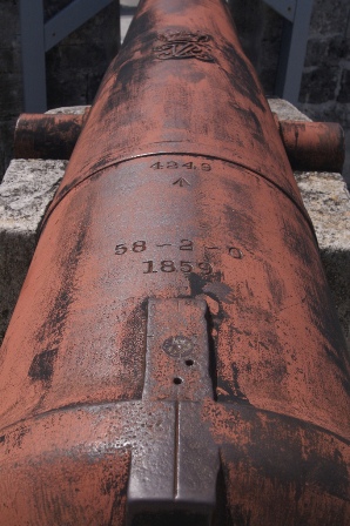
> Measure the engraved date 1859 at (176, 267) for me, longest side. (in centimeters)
13.1 centimeters
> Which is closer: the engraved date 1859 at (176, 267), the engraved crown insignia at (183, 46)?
The engraved date 1859
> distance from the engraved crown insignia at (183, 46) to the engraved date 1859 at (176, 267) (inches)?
39.5 inches
